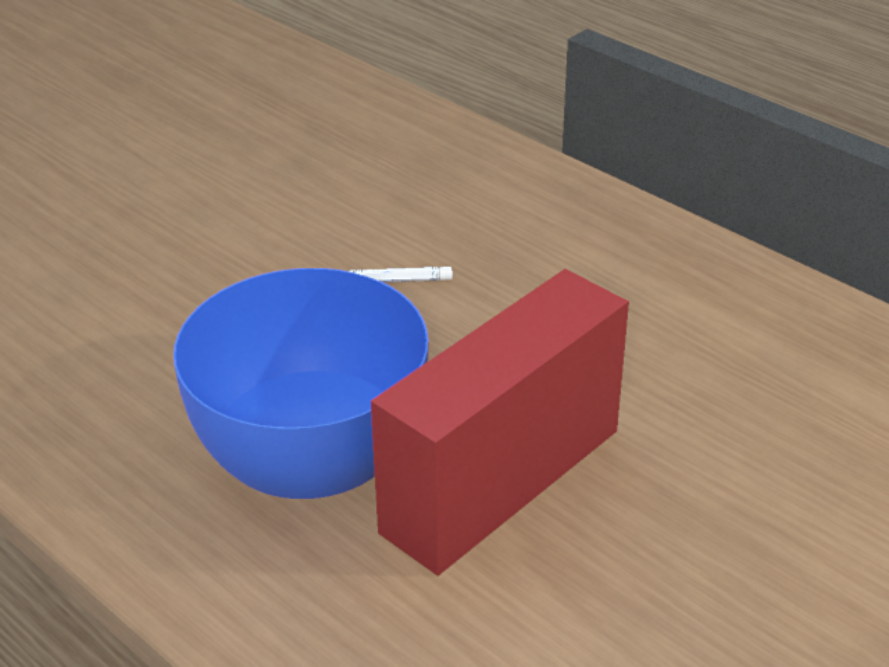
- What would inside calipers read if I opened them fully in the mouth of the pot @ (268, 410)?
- 170 mm.
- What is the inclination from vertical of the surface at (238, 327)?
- 9 degrees.
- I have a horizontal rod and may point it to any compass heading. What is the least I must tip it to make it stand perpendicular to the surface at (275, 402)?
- 90 degrees.
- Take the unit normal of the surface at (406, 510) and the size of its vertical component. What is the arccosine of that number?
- 90 degrees.
